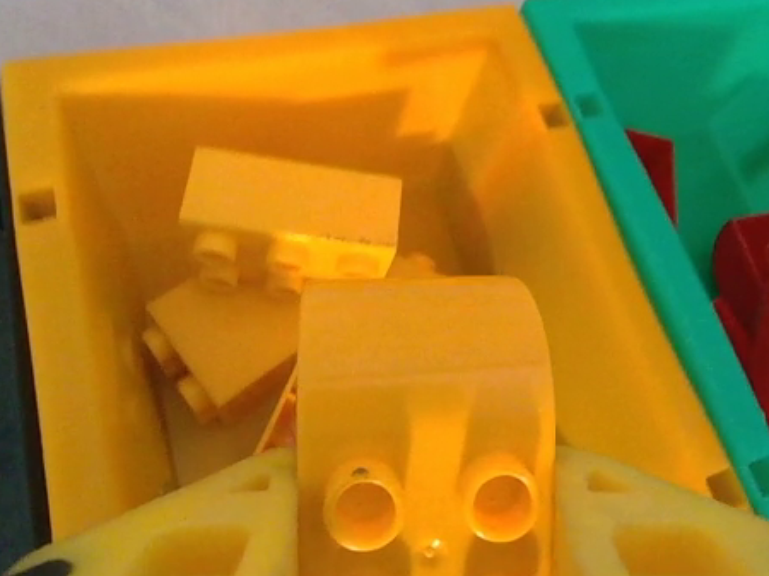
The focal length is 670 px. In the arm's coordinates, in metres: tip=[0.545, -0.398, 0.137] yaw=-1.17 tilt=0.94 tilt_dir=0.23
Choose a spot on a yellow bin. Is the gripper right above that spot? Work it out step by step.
Yellow bin: at (58, 311)
Where the gripper would land: (428, 490)
Offset right in the image ≈ -0.062 m
Offset up in the image ≈ 0.032 m
Image right, in the arm's axes = (cos(yaw), sin(yaw)) = (cos(-1.17), sin(-1.17)) = (0.390, -0.921)
Image up, in the arm's axes = (-sin(yaw), cos(yaw)) = (0.921, 0.390)
Move = offset right × image right + offset up × image up = -0.062 × (0.390, -0.921) + 0.032 × (0.921, 0.390) = (0.005, 0.070) m
Goal = tip + move = (0.545, -0.398) + (0.005, 0.070) = (0.550, -0.328) m
Distance to move = √(0.005² + 0.070²) = 0.070 m
Lined up (within 0.02 m)? 0.070 ≥ 0.02, so no
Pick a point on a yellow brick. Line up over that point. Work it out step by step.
Yellow brick: at (419, 371)
Where the gripper would land: (428, 490)
Offset right in the image ≈ -0.005 m
Offset up in the image ≈ 0.011 m
Image right, in the arm's axes = (cos(yaw), sin(yaw)) = (cos(-1.17), sin(-1.17)) = (0.390, -0.921)
Image up, in the arm's axes = (-sin(yaw), cos(yaw)) = (0.921, 0.390)
Move = offset right × image right + offset up × image up = -0.005 × (0.390, -0.921) + 0.011 × (0.921, 0.390) = (0.008, 0.009) m
Goal = tip + move = (0.545, -0.398) + (0.008, 0.009) = (0.553, -0.389) m
Distance to move = √(0.008² + 0.009²) = 0.012 m
Lined up before the move (within 0.02 m)? 0.012 < 0.02, so yes
